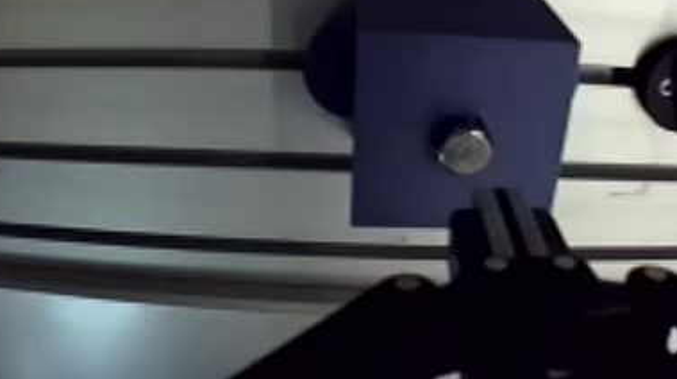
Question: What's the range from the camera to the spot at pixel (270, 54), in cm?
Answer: 29.7 centimetres.

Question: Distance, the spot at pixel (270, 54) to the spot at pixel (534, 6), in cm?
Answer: 11.6 centimetres.

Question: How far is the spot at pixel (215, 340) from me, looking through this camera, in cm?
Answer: 36.4 centimetres.

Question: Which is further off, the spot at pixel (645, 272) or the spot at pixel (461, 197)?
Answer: The spot at pixel (461, 197).

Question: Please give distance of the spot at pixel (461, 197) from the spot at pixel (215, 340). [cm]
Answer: 18.3 centimetres.

